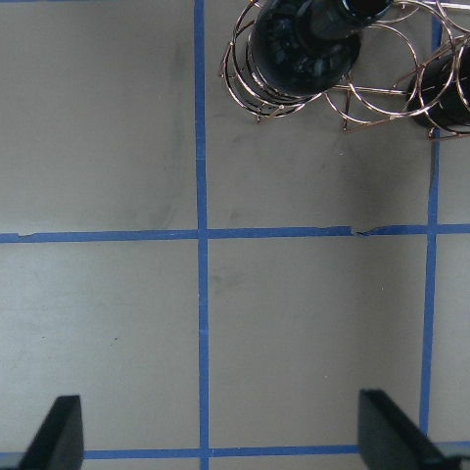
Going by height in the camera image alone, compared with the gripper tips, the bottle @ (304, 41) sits higher.
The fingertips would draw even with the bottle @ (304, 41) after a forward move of 12.3 cm.
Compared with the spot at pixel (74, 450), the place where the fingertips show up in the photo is higher.
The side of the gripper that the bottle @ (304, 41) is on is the right.
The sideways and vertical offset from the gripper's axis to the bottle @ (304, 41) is 5.9 cm to the right and 16.3 cm up.
